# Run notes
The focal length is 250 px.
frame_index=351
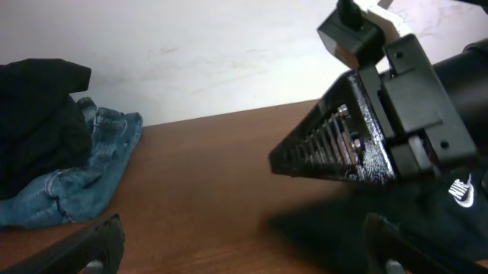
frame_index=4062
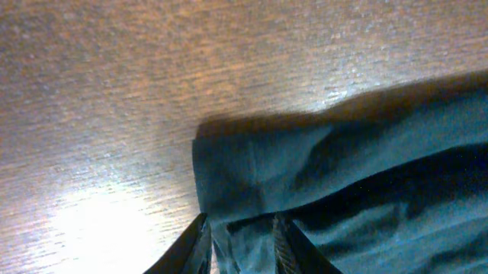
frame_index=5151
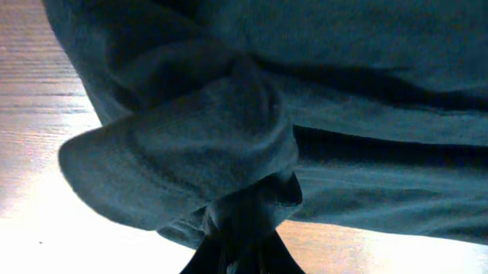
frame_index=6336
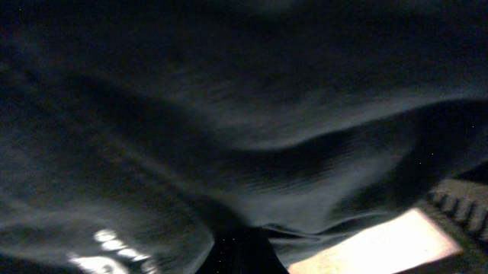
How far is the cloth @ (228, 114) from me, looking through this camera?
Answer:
The cloth @ (228, 114) sits 8.0 centimetres from the camera.
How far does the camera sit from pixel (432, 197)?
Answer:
The distance from the camera to pixel (432, 197) is 11.7 centimetres.
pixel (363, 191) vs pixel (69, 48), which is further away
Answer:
Looking at pixel (363, 191) and pixel (69, 48), the one further back is pixel (363, 191).
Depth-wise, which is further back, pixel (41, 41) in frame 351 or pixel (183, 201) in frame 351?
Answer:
Of pixel (41, 41) in frame 351 and pixel (183, 201) in frame 351, the more distant from the viewpoint is pixel (41, 41) in frame 351.
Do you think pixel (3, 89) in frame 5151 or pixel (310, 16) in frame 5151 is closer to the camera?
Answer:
Of pixel (310, 16) in frame 5151 and pixel (3, 89) in frame 5151, the one nearer the lens is pixel (310, 16) in frame 5151.
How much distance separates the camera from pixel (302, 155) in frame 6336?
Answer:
The estimated depth of pixel (302, 155) in frame 6336 from the camera is 9.8 centimetres.
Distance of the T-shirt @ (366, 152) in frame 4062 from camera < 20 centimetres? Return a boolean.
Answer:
true
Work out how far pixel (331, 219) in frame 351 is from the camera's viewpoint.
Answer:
The camera's distance to pixel (331, 219) in frame 351 comes out to 31.2 centimetres.
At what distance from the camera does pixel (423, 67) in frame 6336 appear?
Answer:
Pixel (423, 67) in frame 6336 sits 8.8 centimetres from the camera.
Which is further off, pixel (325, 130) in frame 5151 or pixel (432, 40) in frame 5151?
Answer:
Between pixel (325, 130) in frame 5151 and pixel (432, 40) in frame 5151, the object deeper in the scene is pixel (325, 130) in frame 5151.
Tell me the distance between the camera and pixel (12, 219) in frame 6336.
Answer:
The image puts pixel (12, 219) in frame 6336 at a depth of 8.5 centimetres.
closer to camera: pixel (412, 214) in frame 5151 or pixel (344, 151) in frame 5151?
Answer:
For pixel (412, 214) in frame 5151 versus pixel (344, 151) in frame 5151, closer to the camera is pixel (344, 151) in frame 5151.
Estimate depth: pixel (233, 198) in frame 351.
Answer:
Pixel (233, 198) in frame 351 appears at a camera distance of 36.2 centimetres.
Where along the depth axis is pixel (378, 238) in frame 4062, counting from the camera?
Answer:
From where the picture was taken, pixel (378, 238) in frame 4062 is about 10.7 centimetres away.
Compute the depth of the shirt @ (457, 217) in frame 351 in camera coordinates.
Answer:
The shirt @ (457, 217) in frame 351 has a depth from the camera of 29.3 centimetres.
